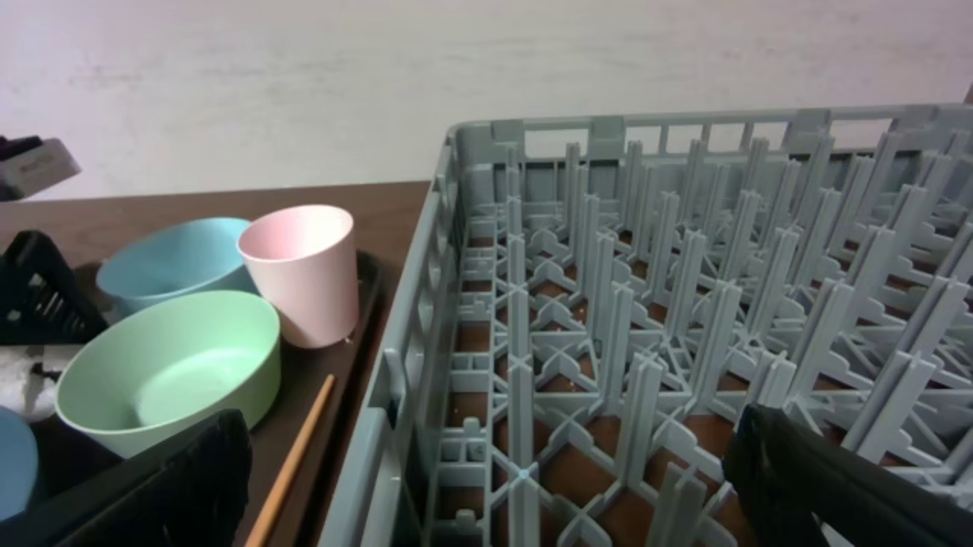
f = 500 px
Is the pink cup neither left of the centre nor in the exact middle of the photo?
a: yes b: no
b
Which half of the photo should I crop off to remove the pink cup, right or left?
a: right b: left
b
